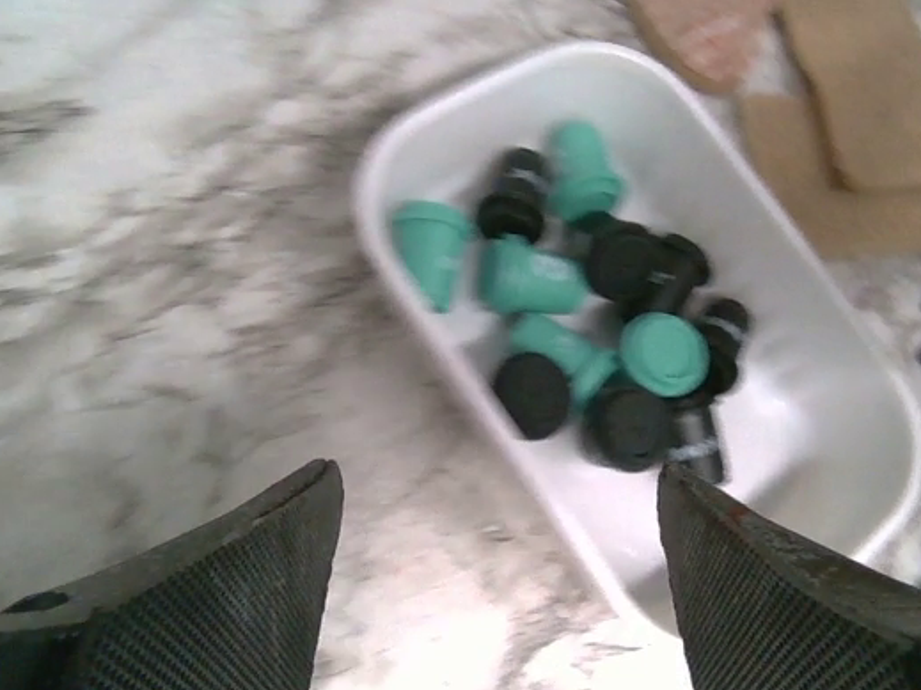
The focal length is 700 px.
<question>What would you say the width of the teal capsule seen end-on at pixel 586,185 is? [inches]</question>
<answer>1.1 inches</answer>
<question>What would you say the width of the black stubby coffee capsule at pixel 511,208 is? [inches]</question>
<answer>1.0 inches</answer>
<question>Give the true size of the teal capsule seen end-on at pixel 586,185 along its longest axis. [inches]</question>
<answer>1.8 inches</answer>
